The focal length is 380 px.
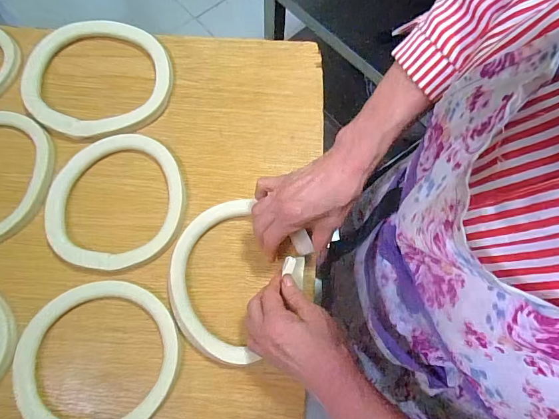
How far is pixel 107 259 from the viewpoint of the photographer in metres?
0.449

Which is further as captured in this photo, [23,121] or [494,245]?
[23,121]

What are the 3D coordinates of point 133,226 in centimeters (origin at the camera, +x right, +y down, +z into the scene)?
(-18.2, 2.1, 47.0)

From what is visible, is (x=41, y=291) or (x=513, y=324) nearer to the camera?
(x=513, y=324)

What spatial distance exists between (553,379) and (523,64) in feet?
0.497

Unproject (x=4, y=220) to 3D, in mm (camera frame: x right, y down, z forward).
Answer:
(-341, 14, 470)

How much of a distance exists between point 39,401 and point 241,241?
27.4 cm

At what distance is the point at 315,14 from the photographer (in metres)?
1.107

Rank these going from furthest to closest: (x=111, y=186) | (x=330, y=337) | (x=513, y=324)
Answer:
(x=111, y=186) > (x=330, y=337) > (x=513, y=324)

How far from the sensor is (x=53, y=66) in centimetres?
55.0

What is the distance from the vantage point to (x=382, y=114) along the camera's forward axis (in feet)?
1.181

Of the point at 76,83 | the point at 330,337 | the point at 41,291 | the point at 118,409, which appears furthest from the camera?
the point at 76,83

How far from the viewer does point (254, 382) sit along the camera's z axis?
409 mm

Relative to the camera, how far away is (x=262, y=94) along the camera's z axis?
53.1 centimetres

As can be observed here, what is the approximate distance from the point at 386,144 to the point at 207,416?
335 mm

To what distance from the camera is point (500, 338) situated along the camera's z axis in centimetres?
18.6

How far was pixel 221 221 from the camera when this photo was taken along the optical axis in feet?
1.522

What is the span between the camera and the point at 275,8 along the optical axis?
111.0 centimetres

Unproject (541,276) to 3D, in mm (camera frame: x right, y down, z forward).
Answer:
(126, 32, 181)

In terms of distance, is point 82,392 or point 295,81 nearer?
point 82,392

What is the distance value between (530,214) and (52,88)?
0.596 metres

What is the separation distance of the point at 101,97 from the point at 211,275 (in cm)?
30.4

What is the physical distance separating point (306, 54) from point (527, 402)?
1.617ft
